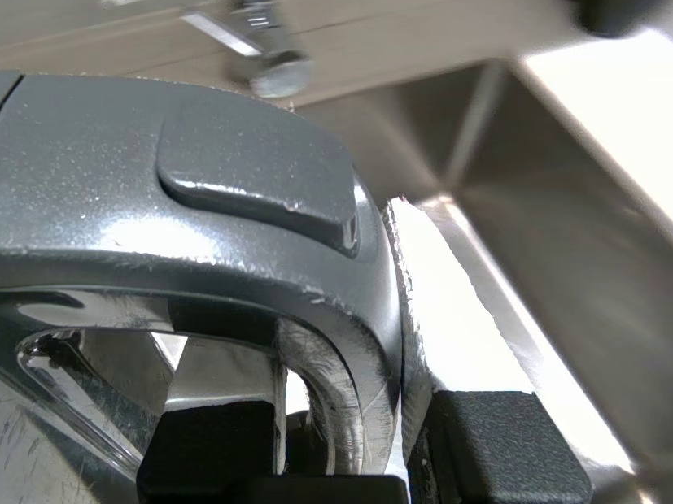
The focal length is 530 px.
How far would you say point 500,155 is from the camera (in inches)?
21.92

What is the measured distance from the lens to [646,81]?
0.508 meters

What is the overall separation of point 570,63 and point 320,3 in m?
0.244

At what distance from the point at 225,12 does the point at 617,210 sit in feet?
1.177

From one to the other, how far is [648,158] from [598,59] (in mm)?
124

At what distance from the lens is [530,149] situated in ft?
1.707

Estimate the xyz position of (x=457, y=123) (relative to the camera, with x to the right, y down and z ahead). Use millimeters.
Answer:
(123, -132, 554)

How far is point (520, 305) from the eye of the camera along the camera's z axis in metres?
0.607

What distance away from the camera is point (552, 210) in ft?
1.710

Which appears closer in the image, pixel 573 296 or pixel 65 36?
pixel 65 36

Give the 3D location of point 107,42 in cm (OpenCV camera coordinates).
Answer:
(-19.1, -17.6, 42.3)

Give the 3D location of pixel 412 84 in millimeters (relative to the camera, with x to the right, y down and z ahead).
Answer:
(69, -154, 494)

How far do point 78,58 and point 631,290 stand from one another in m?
0.506

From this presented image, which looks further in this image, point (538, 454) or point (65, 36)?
point (65, 36)

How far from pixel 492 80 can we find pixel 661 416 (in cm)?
33.9

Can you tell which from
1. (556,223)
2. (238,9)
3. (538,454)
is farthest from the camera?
(556,223)

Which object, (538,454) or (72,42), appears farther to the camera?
(72,42)

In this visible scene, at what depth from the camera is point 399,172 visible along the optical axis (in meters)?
0.595

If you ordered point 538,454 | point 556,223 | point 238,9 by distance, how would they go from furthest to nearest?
point 556,223 > point 238,9 > point 538,454

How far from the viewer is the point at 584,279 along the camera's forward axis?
1.681 ft

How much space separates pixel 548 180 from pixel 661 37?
0.595 feet

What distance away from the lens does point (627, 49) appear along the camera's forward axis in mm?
532

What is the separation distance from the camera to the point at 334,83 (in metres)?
0.480
